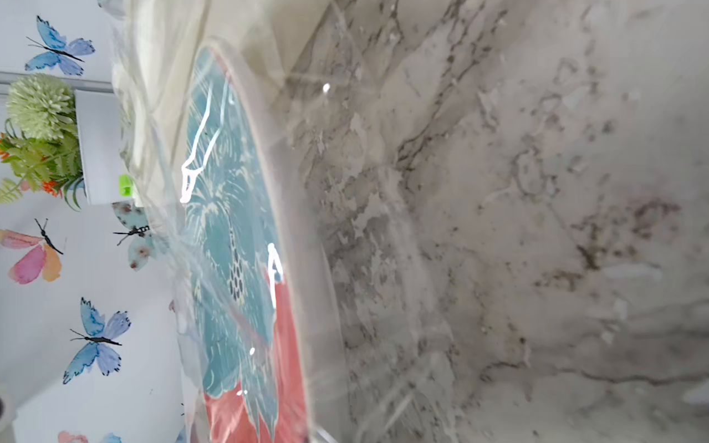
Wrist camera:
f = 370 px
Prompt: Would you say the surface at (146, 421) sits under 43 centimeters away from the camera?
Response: No

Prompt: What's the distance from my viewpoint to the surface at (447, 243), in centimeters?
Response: 13.1

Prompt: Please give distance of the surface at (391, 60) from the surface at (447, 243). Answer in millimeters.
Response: 69

